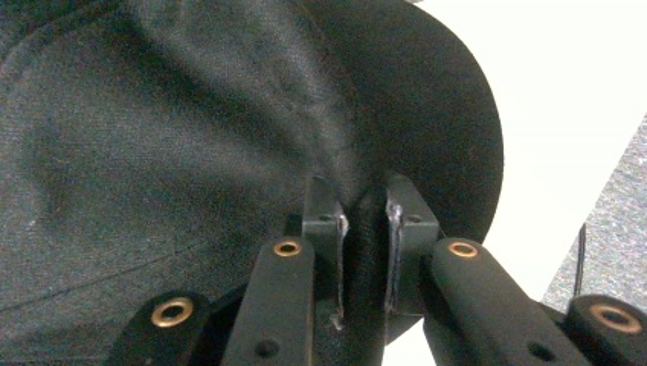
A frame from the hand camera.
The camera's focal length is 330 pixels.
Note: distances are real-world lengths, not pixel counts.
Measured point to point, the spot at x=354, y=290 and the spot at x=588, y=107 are 0.345 m apart.
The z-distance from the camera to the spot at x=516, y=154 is 0.326 m.
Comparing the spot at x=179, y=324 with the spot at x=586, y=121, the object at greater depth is the spot at x=586, y=121.
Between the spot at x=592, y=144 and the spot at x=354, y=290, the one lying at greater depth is the spot at x=592, y=144.
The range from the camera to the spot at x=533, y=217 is 0.321 m.
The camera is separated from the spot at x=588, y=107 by 0.312 m.
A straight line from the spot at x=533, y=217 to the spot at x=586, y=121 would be 0.103 m long.
